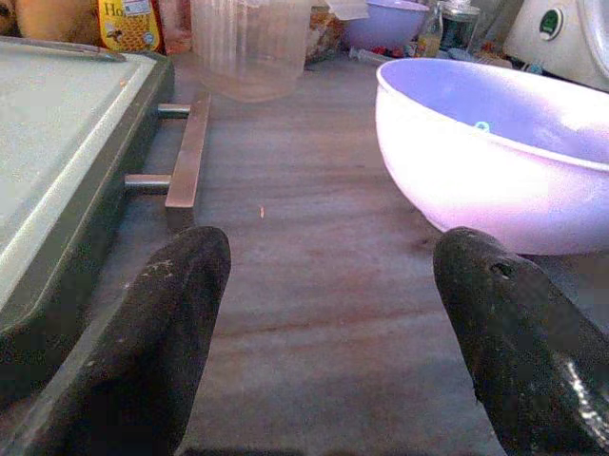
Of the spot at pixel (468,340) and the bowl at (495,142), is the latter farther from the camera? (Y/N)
Y.
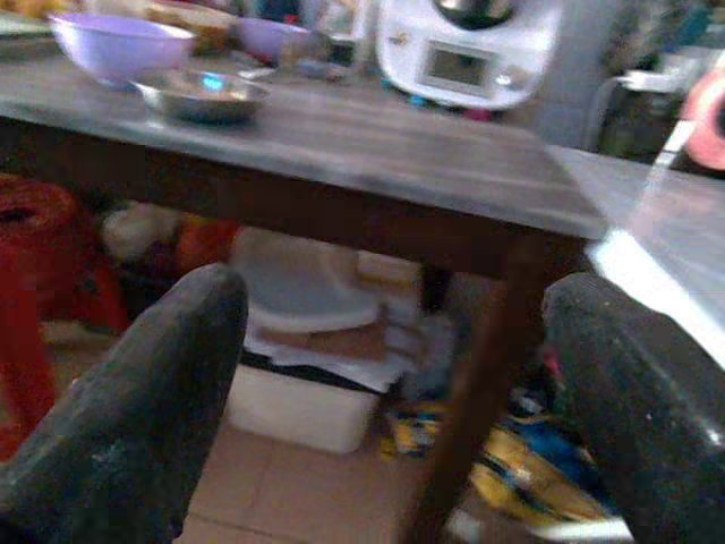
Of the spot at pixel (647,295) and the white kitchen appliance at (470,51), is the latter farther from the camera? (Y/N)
Y.
